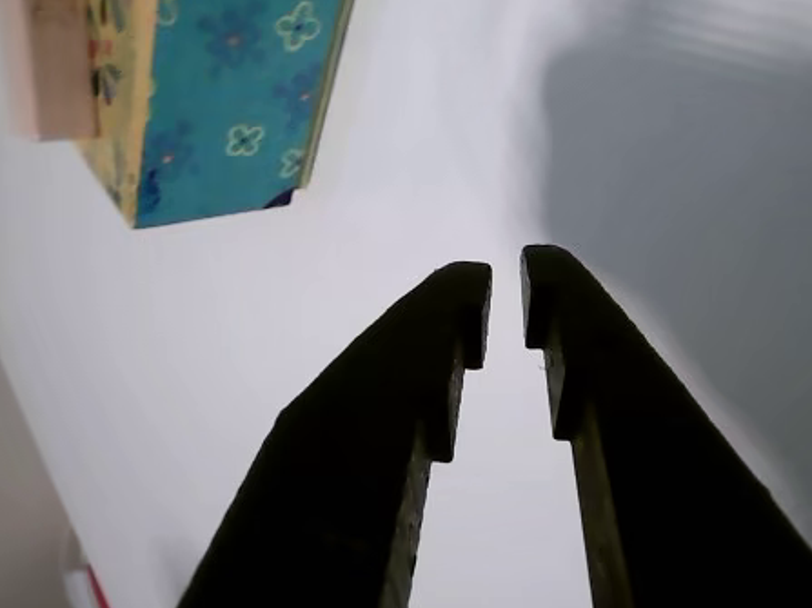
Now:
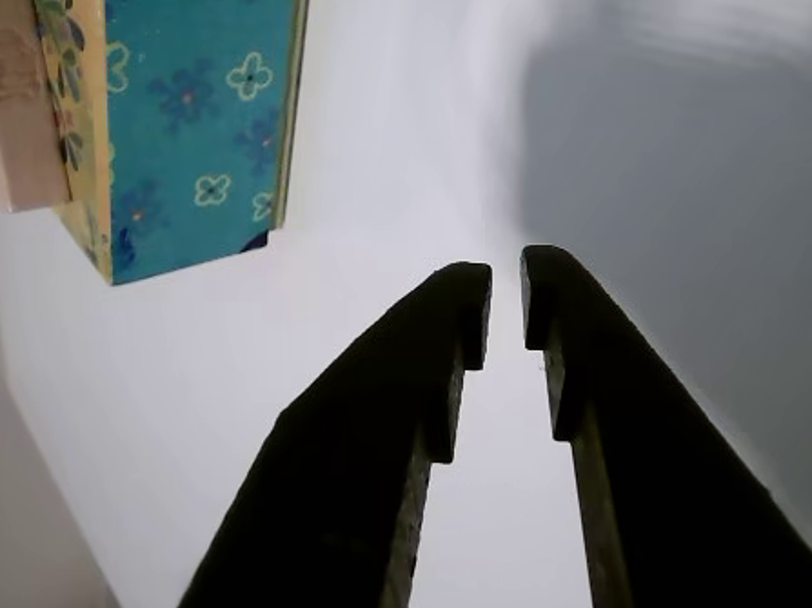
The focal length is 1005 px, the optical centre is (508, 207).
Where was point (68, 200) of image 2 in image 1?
[94, 135]
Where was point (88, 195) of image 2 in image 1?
[119, 131]
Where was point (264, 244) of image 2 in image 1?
[288, 202]
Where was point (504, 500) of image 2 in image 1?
[514, 485]
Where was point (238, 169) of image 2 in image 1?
[273, 122]
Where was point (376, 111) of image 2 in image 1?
[423, 74]
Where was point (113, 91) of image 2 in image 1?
[162, 24]
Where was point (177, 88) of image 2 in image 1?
[225, 28]
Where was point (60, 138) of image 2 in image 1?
[94, 69]
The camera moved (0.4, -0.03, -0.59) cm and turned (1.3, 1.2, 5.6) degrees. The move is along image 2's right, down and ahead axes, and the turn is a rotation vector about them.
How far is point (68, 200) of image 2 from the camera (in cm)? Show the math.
In image 1: (94, 135)
Lens distortion: too large to triangulate
Depth ≈ 21.9 cm
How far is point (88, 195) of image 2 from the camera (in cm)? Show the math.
In image 1: (119, 131)
Lens distortion: too large to triangulate
Depth ≈ 21.2 cm
